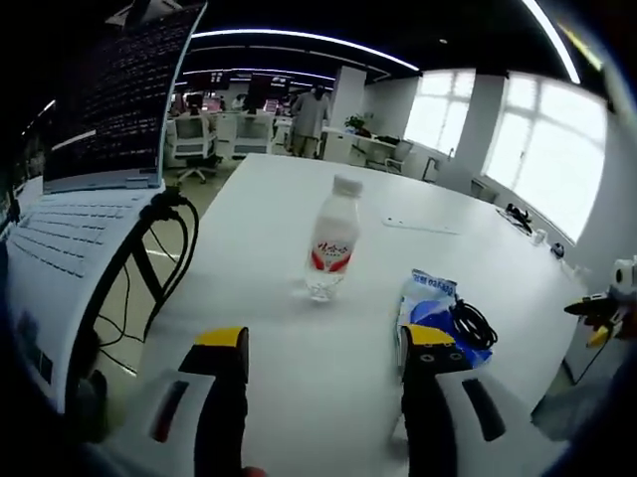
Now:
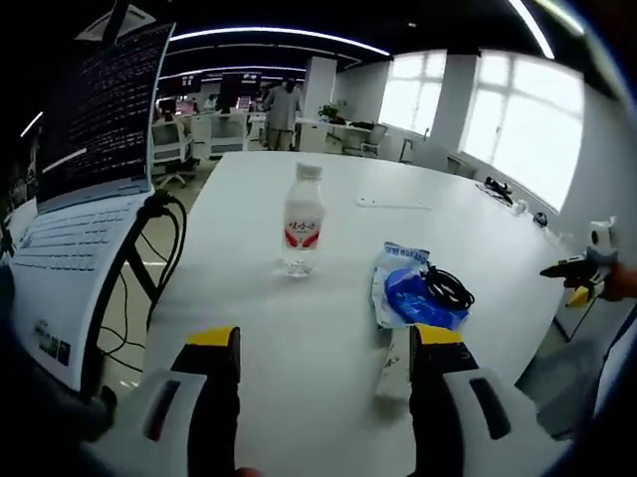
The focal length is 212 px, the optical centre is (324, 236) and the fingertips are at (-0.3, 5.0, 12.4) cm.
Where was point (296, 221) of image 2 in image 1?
[326, 241]
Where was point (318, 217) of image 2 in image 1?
[352, 239]
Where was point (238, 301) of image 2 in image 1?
[251, 319]
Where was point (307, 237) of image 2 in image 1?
[336, 260]
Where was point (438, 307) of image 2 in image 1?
[462, 345]
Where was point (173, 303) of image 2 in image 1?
[177, 314]
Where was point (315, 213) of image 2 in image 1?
[348, 234]
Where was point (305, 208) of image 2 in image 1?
[338, 227]
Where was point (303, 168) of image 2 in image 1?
[341, 182]
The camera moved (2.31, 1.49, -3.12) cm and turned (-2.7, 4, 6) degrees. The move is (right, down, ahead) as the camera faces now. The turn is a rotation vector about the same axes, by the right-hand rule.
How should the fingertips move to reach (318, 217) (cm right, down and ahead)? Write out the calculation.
In image 1: (352, 239)
Lens distortion: small
With the camera's turn undone = (352, 239) rotated by (2.7, -4, -6) degrees = (337, 227)
Shift in x = 337 - 318 = 19 px
Pixels from centre = 337 - 324 = 13 px
Depth = (focal length * move right - pixels from centre * move ahead) / shift = (212 * 2.31 - 13 * (-3.12)) / 19 = (489.72 - (-40.56)) / 19 = 530.28 / 19 = 27.9 cm
Right of the camera = (x - centre x) * depth / focal length = (318 - 324) * 27.9 / 212 = -0.8 cm
Down from the camera = (y - centre y) * depth / focal length = (217 - 236) * 27.9 / 212 = -2.5 cm
From the fingertips = (right, down, depth) - fingertips = (-0.8, -2.5, 27.9) - (-0.3, 5.0, 12.4) = (-0.5, -7.5, 15.5) cm
Between the fingers? no
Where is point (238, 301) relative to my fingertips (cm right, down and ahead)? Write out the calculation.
In image 1: (251, 319)
Lens distortion: too large to triangulate
Depth by eye ≈ 27.3 cm
Right of the camera ≈ -12.2 cm
Down from the camera ≈ 9.3 cm
From the fingertips = (right, down, depth) - fingertips = (-12.2, 9.3, 27.3) - (-0.3, 5.0, 12.4) = (-11.9, 4.3, 14.9) cm
Between the fingers? no
